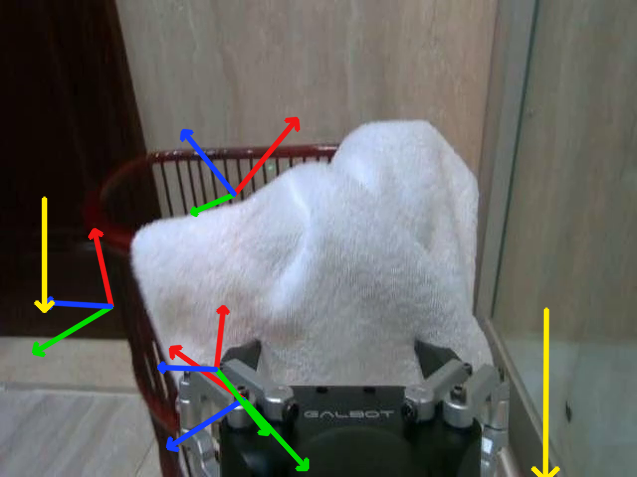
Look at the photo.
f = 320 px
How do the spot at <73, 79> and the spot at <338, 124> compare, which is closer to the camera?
The spot at <338, 124> is nearer the lens.
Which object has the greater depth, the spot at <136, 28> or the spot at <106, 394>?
That's the spot at <106, 394>.
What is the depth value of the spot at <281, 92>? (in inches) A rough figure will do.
17 inches.
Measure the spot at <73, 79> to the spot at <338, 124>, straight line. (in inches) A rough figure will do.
Around 20 inches, point to point.
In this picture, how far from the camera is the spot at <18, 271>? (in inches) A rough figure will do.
It's about 29 inches away.
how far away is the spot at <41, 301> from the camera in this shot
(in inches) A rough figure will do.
Estimated at 30 inches.
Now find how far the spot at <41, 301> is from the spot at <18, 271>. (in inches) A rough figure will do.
About 3 inches apart.
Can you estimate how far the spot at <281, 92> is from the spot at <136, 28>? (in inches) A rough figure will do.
approx 8 inches
